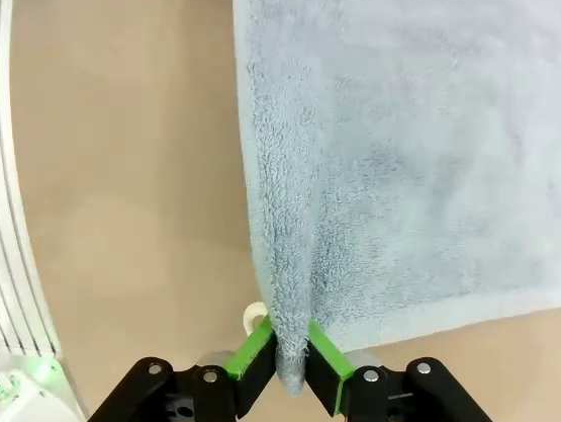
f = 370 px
Operator: Let me check the distance from the spot at 535,236 to the spot at 414,142. I need it in cm.
Robot: 10.0
Operator: Let me check the distance from the spot at 306,65 to the spot at 192,15. I need it in cm.
Robot: 7.0
Operator: Let me check the distance from the spot at 475,130 to the spot at 522,194. I need it in cm.
Robot: 4.9
Operator: Which one is closer up, the spot at 306,65 or the spot at 535,236?
Robot: spot at 306,65
Operator: Depth of the spot at 522,194 from the viewer in cm?
Robot: 17.4
